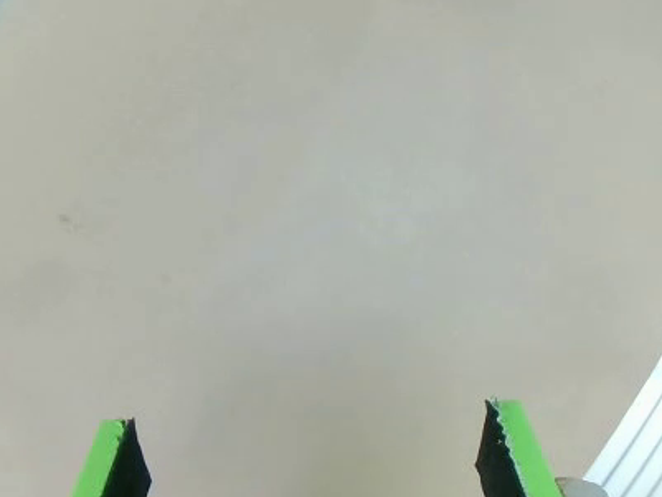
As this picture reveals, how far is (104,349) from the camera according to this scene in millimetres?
410

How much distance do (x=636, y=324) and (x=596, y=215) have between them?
89mm

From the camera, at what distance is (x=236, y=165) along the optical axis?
1.380 feet

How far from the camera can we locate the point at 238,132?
42.2cm

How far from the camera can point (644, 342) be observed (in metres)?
0.414

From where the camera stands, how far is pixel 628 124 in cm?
42.6

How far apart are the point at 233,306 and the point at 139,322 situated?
7.0 cm

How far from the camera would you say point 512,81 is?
0.427 m

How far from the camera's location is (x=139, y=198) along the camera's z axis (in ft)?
1.373

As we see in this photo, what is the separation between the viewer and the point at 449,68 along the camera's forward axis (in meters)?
0.427

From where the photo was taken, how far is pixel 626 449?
546mm

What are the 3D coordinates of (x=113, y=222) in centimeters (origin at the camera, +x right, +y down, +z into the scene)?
(-15.9, -2.0, 41.7)

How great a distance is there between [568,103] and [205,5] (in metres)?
0.288

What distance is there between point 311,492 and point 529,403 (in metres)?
0.170

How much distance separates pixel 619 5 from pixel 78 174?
1.494 ft

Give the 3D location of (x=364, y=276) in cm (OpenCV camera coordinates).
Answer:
(2.3, 1.9, 41.5)

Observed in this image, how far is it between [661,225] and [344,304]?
0.256m

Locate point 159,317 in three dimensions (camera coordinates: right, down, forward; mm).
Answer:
(-122, 49, 412)
